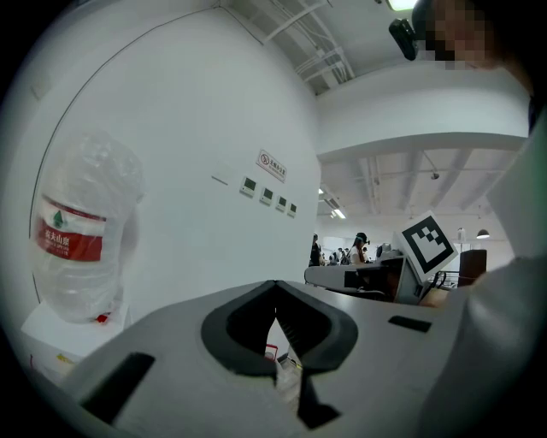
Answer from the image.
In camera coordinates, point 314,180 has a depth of 4.0 ft.
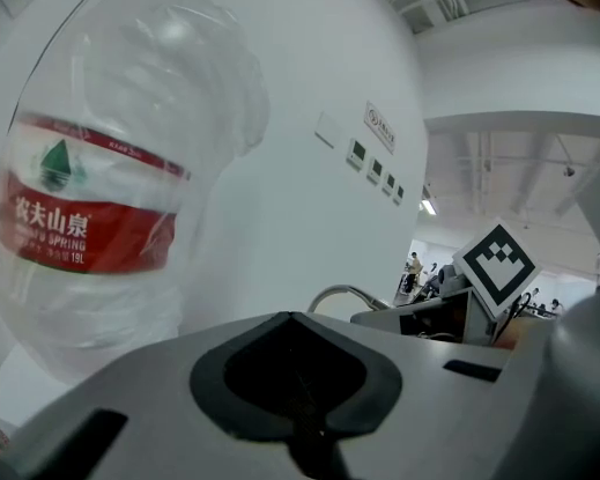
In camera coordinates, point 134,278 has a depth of 0.4 ft.
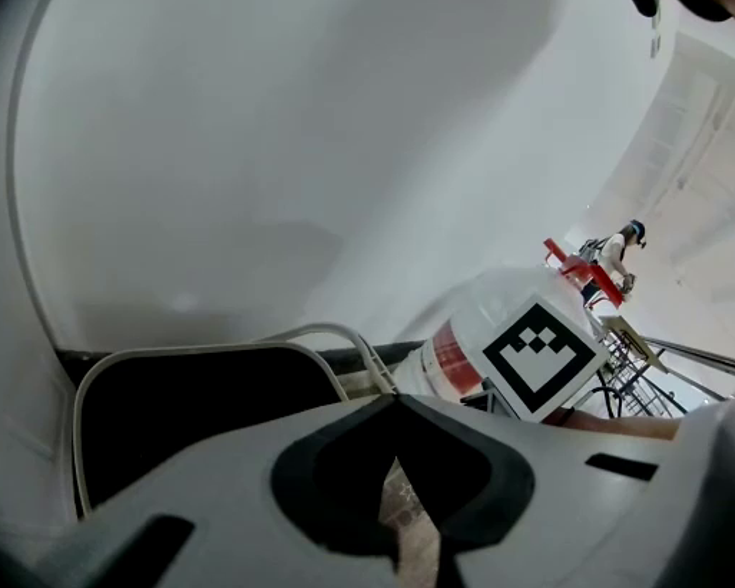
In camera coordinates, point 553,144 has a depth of 0.9 ft.
